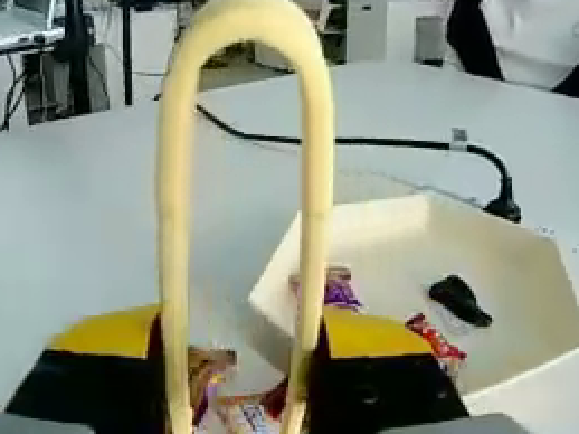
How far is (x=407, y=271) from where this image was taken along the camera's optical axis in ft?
1.087

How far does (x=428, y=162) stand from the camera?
1.681 ft

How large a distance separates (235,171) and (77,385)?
0.415 meters

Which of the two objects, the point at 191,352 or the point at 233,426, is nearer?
the point at 233,426

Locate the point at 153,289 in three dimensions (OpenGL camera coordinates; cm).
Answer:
(-9.0, -5.2, -30.8)

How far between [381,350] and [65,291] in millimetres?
259

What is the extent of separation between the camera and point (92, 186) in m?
0.429

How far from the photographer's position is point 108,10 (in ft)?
5.843

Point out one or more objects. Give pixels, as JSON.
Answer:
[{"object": "black cable", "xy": [387, 144]}]

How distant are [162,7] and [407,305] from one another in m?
1.897

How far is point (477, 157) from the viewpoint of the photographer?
529mm

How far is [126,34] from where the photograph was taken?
1.683m

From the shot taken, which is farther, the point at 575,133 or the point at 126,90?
the point at 126,90

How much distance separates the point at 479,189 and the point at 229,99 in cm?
42.1

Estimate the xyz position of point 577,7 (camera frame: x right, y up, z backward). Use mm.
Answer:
(651, 403, -815)

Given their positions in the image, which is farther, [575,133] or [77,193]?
[575,133]

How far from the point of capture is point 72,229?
36.0 cm

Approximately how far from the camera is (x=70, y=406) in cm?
7.0
